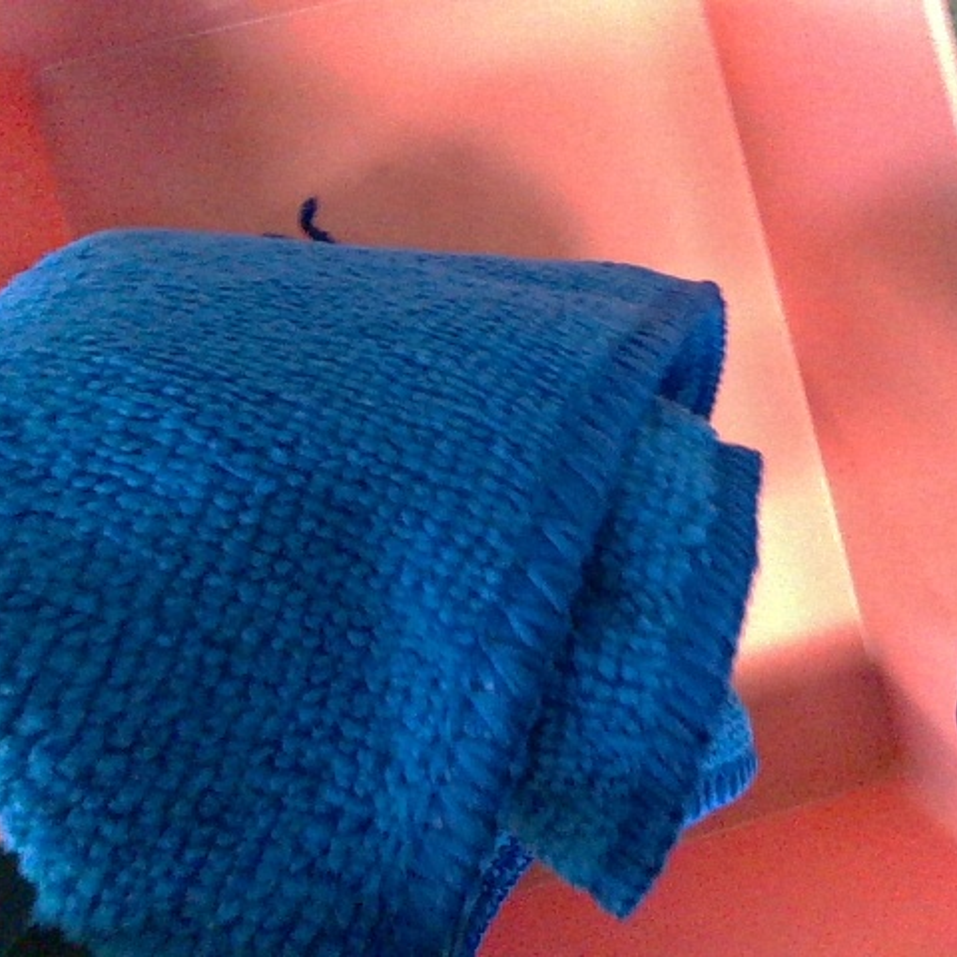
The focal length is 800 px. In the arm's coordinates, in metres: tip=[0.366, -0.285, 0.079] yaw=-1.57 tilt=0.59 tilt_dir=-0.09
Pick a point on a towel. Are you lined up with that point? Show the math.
Towel: pixel (335, 559)
Spot straight below the gripper: (611, 666)
Error right in the image ≈ -0.029 m
Error up in the image ≈ 0.014 m
Image right, in the arm's axes = (cos(yaw), sin(yaw)) = (cos(-1.57), sin(-1.57)) = (0.001, -1.000)
Image up, in the arm's axes = (-sin(yaw), cos(yaw)) = (1.000, 0.001)
Move = error right × image right + error up × image up = -0.029 × (0.001, -1.000) + 0.014 × (1.000, 0.001) = (0.014, 0.029) m
Goal = tip + move = (0.366, -0.285) + (0.014, 0.029) = (0.380, -0.256) m
Distance to move = √(0.014² + 0.029²) = 0.032 m
Lined up (within 0.02 m)? 0.032 ≥ 0.02, so no
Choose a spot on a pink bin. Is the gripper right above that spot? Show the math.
Pink bin: pixel (455, 128)
Spot straight below the gripper: (611, 666)
Error right in the image ≈ -0.031 m
Error up in the image ≈ 0.148 m
Image right, in the arm's axes = (cos(yaw), sin(yaw)) = (cos(-1.57), sin(-1.57)) = (0.001, -1.000)
Image up, in the arm's axes = (-sin(yaw), cos(yaw)) = (1.000, 0.001)
Move = error right × image right + error up × image up = -0.031 × (0.001, -1.000) + 0.148 × (1.000, 0.001) = (0.148, 0.031) m
Goal = tip + move = (0.366, -0.285) + (0.148, 0.031) = (0.514, -0.254) m
Distance to move = √(0.148² + 0.031²) = 0.151 m
Lined up (within 0.02 m)? 0.151 ≥ 0.02, so no
